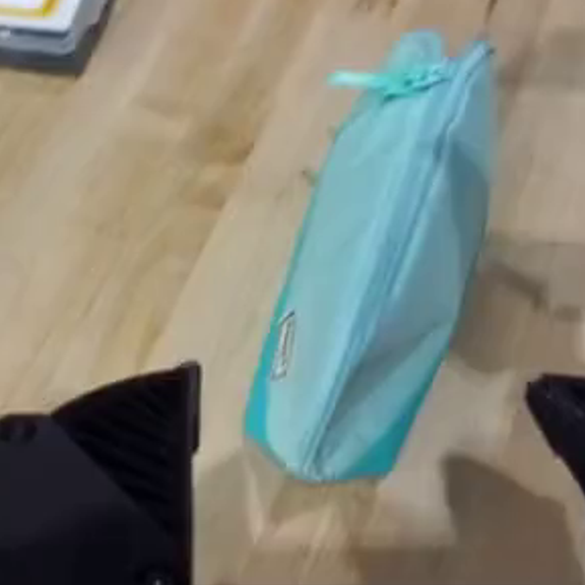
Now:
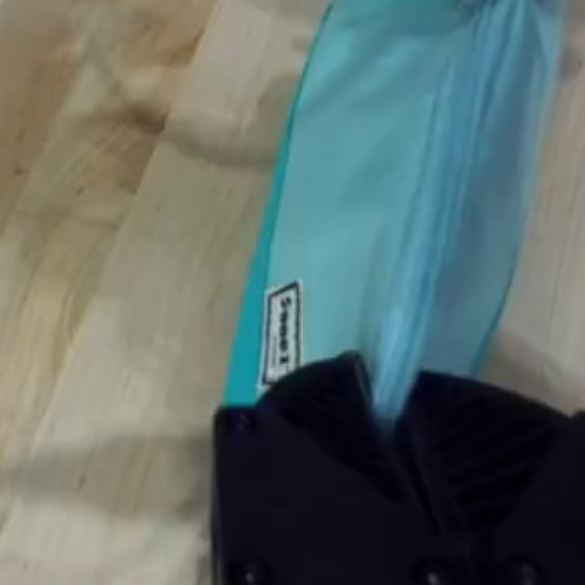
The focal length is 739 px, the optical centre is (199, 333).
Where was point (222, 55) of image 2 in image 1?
[270, 158]
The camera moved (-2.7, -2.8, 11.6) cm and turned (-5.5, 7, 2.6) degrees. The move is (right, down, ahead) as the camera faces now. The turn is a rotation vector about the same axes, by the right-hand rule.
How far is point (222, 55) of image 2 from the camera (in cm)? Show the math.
Match in image 1: (270, 158)
Lens distortion: small
With the camera's turn undone = (270, 158) rotated by (5.5, -7, -2.6) degrees = (170, 81)
Disparity in x = 170 - 222 = -52 px
Pixels from centre = 170 - 199 = -29 px
Depth = (focal length * move right - pixels from centre * move ahead) / disparity = (739 * (-2.7) - (-29) * 11.6) / (-52) = (-1995.3 - (-336.4)) / (-52) = -1658.9 / (-52) = 31.9 cm
